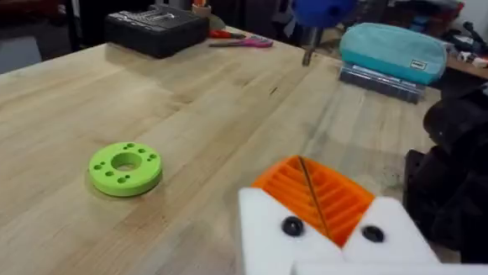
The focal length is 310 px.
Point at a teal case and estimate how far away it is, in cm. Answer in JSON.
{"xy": [390, 50], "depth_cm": 72.4}
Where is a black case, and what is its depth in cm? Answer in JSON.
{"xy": [157, 32], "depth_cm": 67.4}
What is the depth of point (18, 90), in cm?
52.1
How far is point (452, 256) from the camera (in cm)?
35.9
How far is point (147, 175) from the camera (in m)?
0.37
